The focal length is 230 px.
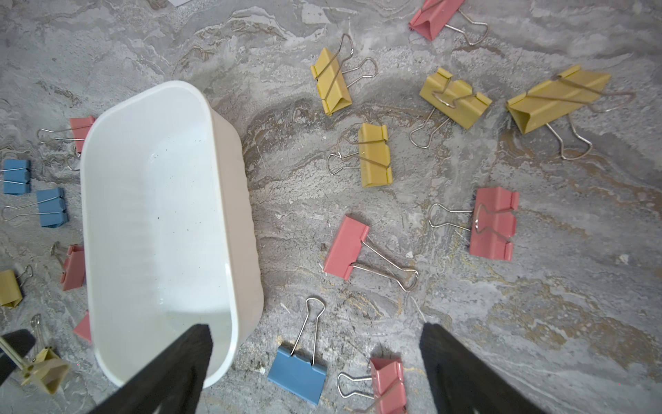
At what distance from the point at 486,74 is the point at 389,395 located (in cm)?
26.6

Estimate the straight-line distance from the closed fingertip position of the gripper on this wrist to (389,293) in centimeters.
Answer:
13.3

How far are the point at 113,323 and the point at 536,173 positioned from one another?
1.296 ft

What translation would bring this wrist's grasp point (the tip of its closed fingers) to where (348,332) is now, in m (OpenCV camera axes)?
(0.028, 0.062, 0.122)

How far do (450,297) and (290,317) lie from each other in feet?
0.487

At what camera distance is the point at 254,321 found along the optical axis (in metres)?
0.207

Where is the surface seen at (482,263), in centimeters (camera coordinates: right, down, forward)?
(13.7, 4.5, 19.1)

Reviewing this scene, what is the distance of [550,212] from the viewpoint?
18.1cm

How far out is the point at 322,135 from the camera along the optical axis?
235 mm

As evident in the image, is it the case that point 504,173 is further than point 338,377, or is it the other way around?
point 338,377

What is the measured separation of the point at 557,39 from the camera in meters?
0.186

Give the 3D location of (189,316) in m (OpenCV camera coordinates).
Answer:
(-0.145, 0.119, 0.263)

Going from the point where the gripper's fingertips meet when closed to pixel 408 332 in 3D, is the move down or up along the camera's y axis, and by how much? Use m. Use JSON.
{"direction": "down", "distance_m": 0.055}

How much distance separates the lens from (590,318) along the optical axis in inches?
6.70

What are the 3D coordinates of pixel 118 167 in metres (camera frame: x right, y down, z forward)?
(-0.218, -0.038, 0.254)

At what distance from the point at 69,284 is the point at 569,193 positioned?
548 mm

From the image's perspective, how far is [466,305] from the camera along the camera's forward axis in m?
0.192

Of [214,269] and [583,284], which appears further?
[214,269]

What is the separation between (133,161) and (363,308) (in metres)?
0.293

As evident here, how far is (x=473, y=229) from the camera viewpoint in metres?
0.189

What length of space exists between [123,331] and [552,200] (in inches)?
15.53

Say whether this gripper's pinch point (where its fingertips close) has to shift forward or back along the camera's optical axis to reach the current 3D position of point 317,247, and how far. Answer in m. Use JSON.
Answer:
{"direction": "forward", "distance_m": 0.135}

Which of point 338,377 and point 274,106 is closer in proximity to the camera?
point 338,377

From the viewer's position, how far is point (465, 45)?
20.4 cm

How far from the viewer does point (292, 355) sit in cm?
22.6
